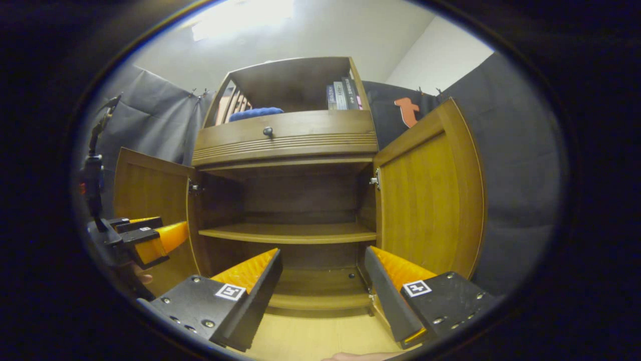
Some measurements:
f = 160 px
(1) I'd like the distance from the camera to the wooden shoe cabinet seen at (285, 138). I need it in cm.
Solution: 39.3
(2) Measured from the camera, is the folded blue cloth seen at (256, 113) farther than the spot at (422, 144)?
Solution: yes
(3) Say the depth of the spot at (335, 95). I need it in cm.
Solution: 56.0
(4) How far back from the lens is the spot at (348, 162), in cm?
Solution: 39.8
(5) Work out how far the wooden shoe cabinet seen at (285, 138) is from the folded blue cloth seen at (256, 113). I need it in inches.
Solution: 6.3
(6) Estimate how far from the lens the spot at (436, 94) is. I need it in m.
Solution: 0.912
